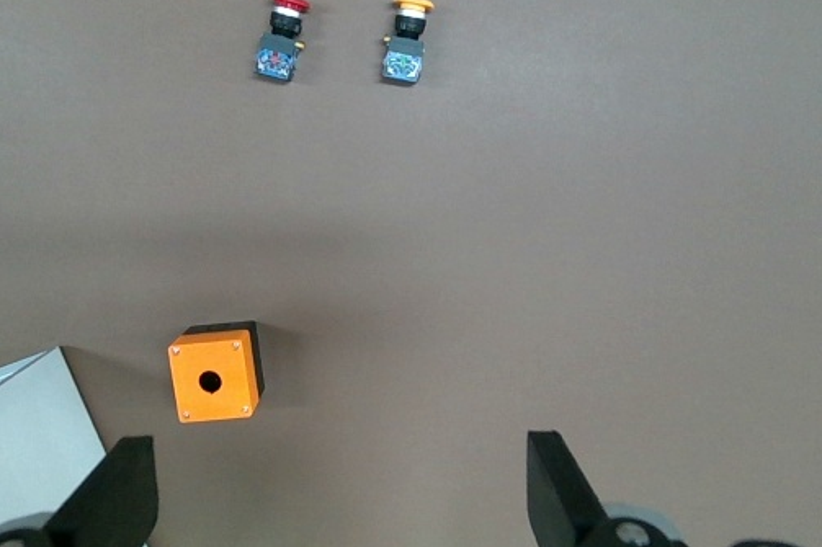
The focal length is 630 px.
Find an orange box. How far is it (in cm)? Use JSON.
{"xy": [213, 360], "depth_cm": 59.4}
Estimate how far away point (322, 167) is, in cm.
63.1
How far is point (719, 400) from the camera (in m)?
0.657
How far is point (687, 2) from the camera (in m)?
0.603
